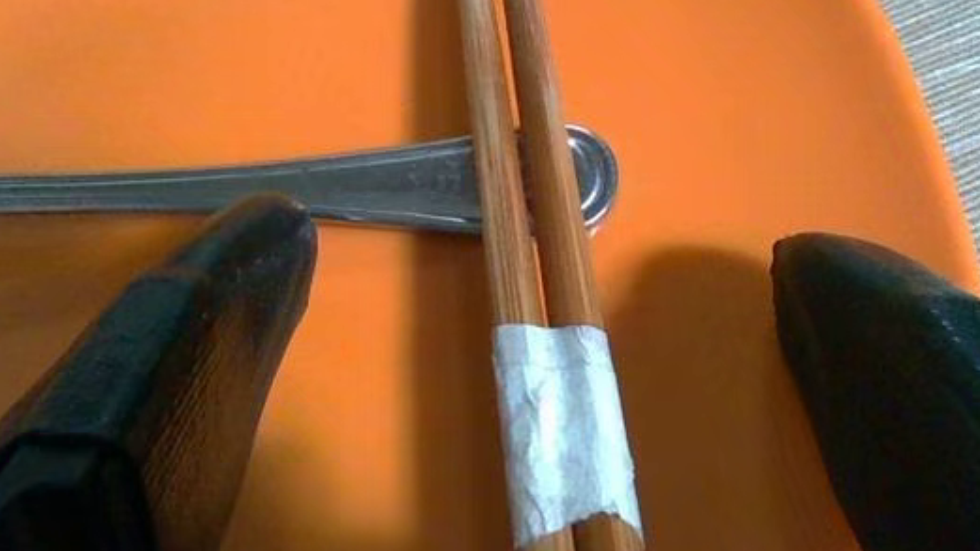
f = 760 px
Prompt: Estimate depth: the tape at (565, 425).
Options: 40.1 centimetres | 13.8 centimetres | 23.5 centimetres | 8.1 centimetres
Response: 8.1 centimetres

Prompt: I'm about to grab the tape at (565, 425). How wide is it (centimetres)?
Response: 1.3 centimetres

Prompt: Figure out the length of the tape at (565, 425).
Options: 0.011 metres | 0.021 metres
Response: 0.021 metres

